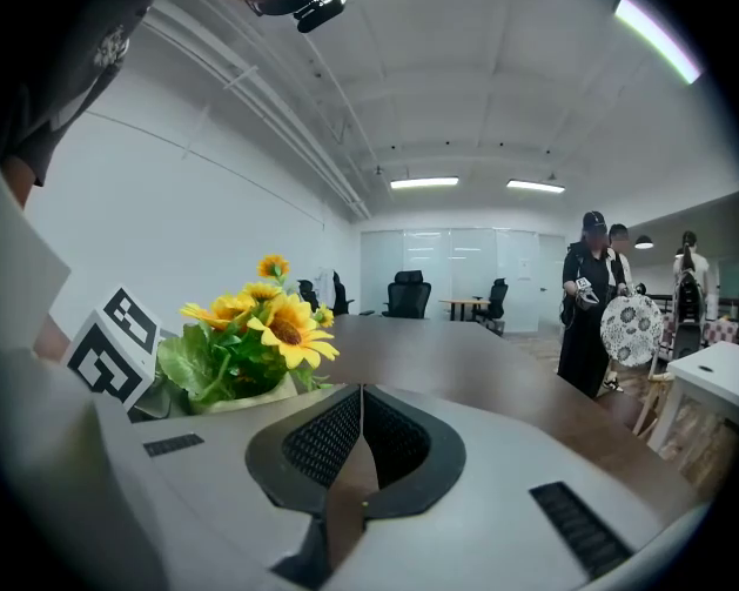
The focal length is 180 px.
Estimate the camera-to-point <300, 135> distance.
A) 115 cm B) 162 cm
B
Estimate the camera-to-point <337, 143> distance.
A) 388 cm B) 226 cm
B
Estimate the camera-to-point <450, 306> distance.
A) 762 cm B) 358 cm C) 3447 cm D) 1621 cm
B
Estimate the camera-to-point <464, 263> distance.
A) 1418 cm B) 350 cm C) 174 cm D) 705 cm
B
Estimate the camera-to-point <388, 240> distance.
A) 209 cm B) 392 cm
B
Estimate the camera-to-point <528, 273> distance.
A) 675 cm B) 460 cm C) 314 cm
C
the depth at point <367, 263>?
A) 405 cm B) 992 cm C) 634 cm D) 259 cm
A
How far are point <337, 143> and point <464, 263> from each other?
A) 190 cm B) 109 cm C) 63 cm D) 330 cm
D
